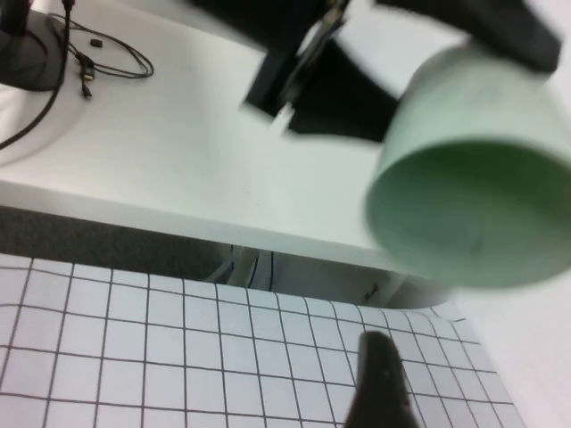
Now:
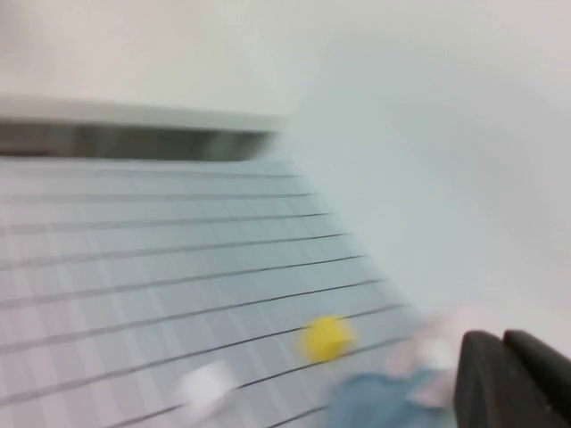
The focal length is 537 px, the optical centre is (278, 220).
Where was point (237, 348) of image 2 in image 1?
out of view
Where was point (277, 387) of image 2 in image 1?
out of view
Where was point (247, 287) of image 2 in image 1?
out of view
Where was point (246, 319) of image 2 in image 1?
out of view
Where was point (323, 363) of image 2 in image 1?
out of view
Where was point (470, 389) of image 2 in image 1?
on the gripper
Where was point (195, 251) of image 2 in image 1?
out of view
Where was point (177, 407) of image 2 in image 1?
out of view
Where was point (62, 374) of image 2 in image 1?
out of view
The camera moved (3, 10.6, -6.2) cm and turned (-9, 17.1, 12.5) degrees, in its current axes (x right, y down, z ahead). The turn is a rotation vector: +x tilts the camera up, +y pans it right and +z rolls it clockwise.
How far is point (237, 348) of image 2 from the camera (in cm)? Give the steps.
Same point in image 1: out of view, so can't triangulate
Estimated depth ≈ 53.3 cm
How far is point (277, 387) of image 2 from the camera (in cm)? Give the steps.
Same point in image 1: out of view, so can't triangulate
Estimated depth ≈ 52.0 cm
